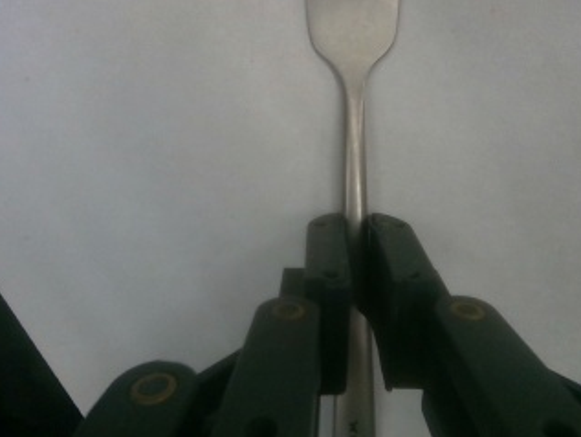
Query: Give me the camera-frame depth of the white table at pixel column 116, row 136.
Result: Estimated at 111 millimetres.
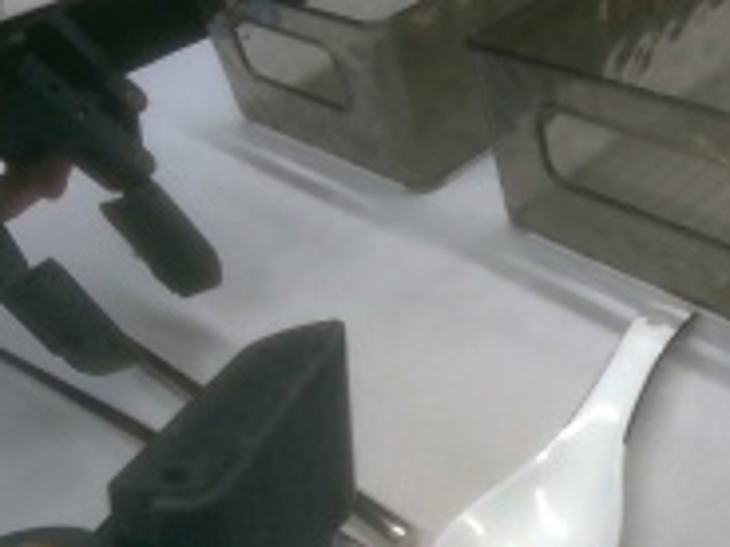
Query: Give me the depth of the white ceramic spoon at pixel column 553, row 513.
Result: Estimated at 220 millimetres.
